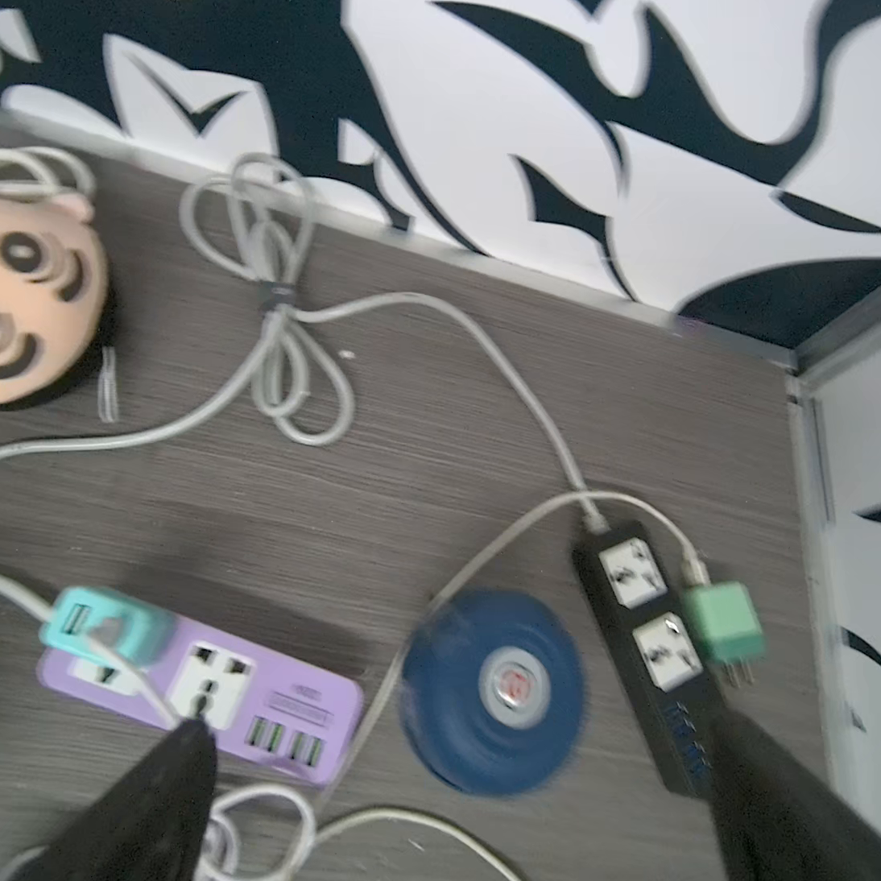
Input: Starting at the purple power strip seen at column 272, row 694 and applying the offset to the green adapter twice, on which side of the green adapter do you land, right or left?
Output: right
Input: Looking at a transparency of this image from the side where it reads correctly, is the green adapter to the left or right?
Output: right
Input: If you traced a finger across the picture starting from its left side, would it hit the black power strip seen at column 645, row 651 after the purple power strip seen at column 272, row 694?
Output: yes
